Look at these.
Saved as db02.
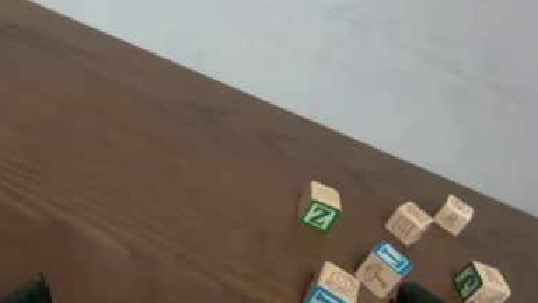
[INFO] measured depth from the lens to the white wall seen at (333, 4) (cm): 56
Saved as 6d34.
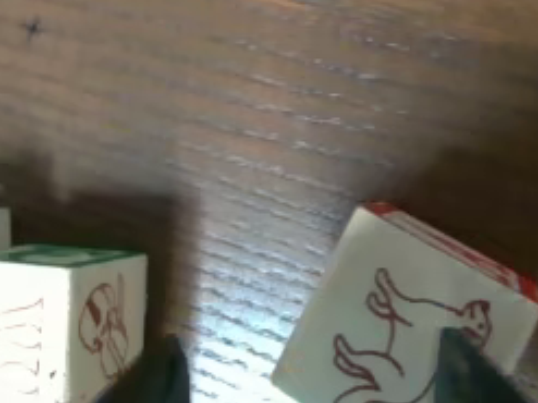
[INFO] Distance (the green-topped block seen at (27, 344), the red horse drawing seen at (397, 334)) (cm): 6
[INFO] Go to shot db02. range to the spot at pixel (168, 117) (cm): 48
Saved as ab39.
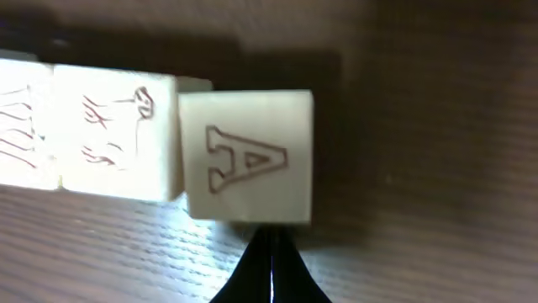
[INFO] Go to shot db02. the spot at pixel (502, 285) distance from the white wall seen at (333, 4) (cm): 35
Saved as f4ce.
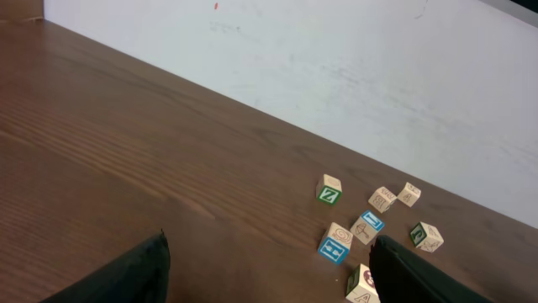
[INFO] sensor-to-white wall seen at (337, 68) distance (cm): 55
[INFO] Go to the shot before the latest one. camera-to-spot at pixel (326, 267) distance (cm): 10
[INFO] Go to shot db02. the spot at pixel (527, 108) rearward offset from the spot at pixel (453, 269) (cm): 14
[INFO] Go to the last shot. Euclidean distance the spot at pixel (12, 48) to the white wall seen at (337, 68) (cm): 57
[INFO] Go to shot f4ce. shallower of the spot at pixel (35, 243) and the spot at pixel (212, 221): spot at pixel (35, 243)
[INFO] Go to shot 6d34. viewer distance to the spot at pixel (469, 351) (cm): 9
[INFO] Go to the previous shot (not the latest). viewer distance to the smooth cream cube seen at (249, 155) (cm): 6
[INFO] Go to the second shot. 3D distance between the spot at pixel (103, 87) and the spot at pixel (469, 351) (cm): 10
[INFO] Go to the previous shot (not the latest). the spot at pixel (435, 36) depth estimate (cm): 8
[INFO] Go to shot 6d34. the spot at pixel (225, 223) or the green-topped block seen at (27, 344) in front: green-topped block seen at (27, 344)
